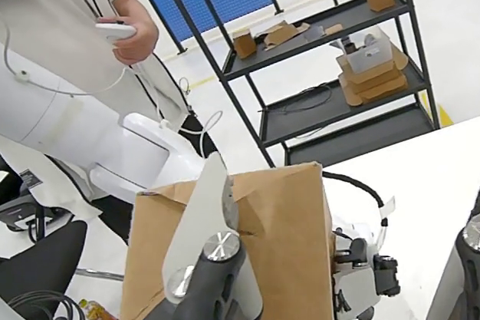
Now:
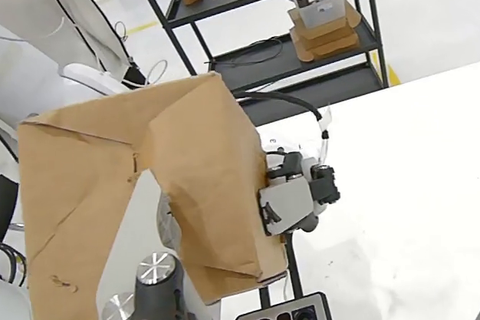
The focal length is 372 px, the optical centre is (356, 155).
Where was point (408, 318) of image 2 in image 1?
out of view
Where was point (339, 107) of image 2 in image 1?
[389, 151]
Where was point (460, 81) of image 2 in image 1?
out of view
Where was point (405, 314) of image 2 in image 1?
out of view
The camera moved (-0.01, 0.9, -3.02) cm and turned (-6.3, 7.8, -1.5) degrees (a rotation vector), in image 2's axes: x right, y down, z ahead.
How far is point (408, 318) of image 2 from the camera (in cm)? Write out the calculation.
Match in image 1: out of view, so can't triangulate
Depth by eye: about 43.7 cm
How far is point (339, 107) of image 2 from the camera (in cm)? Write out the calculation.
Match in image 1: (389, 151)
Lens distortion: small
With the camera's turn undone = (389, 151) rotated by (6.3, -7.8, 1.5) degrees = (339, 110)
Parallax in y = 110 - 107 = 3 px, too small to triangulate
Depth by eye: about 75.6 cm
